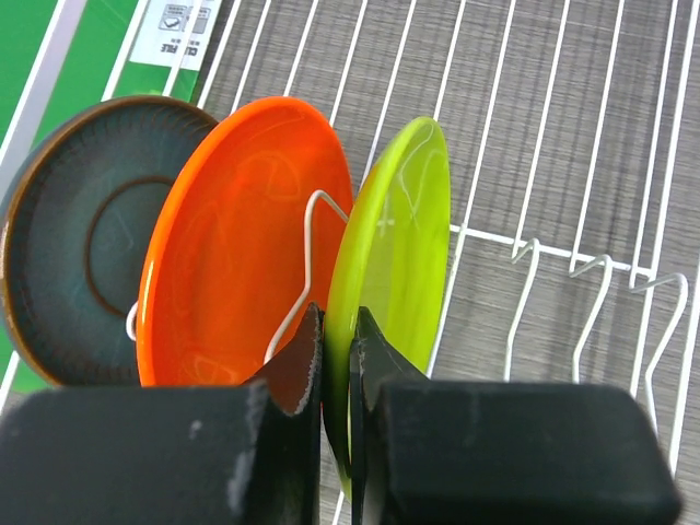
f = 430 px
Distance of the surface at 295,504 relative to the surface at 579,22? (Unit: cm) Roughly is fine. 32 cm
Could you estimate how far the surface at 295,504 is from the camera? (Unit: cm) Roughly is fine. 6 cm
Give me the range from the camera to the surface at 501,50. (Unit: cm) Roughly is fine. 27 cm
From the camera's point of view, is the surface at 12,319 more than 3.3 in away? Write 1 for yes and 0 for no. 1
